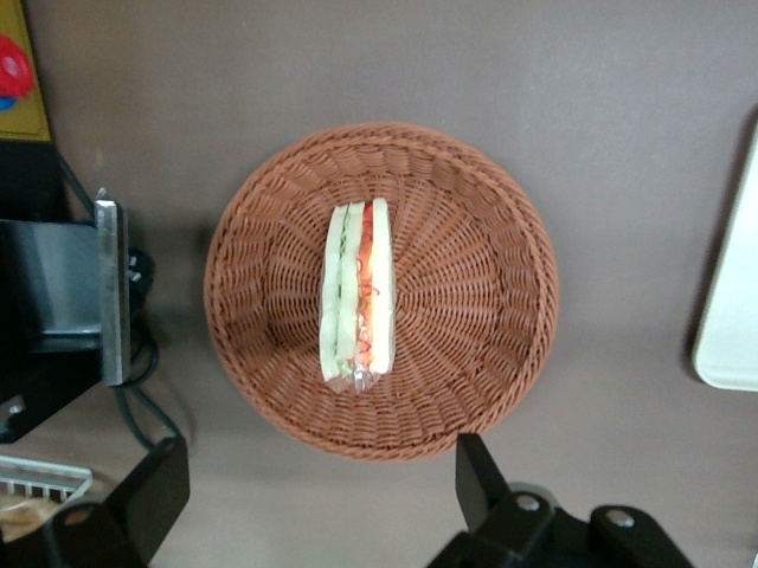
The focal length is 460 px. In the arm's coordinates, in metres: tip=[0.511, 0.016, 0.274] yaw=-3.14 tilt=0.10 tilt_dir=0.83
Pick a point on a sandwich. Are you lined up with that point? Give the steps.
Sandwich: pixel (355, 294)
Where the gripper would land: (379, 307)
Offset right in the image ≈ -0.018 m
Offset up in the image ≈ 0.008 m
Image right, in the arm's axes = (cos(yaw), sin(yaw)) = (cos(-3.14), sin(-3.14)) = (-1.000, -0.002)
Image up, in the arm's axes = (-sin(yaw), cos(yaw)) = (0.002, -1.000)
Move = offset right × image right + offset up × image up = -0.018 × (-1.000, -0.002) + 0.008 × (0.002, -1.000) = (0.018, -0.008) m
New position = tip + move = (0.511, 0.016) + (0.018, -0.008) = (0.529, 0.008) m
Distance to move = √(0.018² + (-0.008)²) = 0.01970 m
Lined up (within 0.02 m)? 0.01970 < 0.02, so yes
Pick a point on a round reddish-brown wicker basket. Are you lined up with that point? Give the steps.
Round reddish-brown wicker basket: pixel (474, 343)
Where the gripper would land: (379, 307)
Offset right in the image ≈ 0.082 m
Offset up in the image ≈ -0.061 m
Image right, in the arm's axes = (cos(yaw), sin(yaw)) = (cos(-3.14), sin(-3.14)) = (-1.000, -0.002)
Image up, in the arm's axes = (-sin(yaw), cos(yaw)) = (0.002, -1.000)
Move = offset right × image right + offset up × image up = 0.082 × (-1.000, -0.002) + (-0.061) × (0.002, -1.000) = (-0.082, 0.061) m
New position = tip + move = (0.511, 0.016) + (-0.082, 0.061) = (0.429, 0.077) m
Distance to move = √((-0.082)² + 0.061²) = 0.102 m
Lined up (within 0.02 m)? 0.102 ≥ 0.02, so no
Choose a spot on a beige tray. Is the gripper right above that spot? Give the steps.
Beige tray: pixel (734, 279)
Where the gripper would land: (379, 307)
Offset right in the image ≈ 0.312 m
Offset up in the image ≈ 0.000 m
Image right, in the arm's axes = (cos(yaw), sin(yaw)) = (cos(-3.14), sin(-3.14)) = (-1.000, -0.002)
Image up, in the arm's axes = (-sin(yaw), cos(yaw)) = (0.002, -1.000)
Move = offset right × image right + offset up × image up = 0.312 × (-1.000, -0.002) + 0.000 × (0.002, -1.000) = (-0.312, -0.001) m
New position = tip + move = (0.511, 0.016) + (-0.312, -0.001) = (0.199, 0.015) m
Distance to move = √((-0.312)² + (-0.001)²) = 0.312 m
Lined up (within 0.02 m)? 0.312 ≥ 0.02, so no
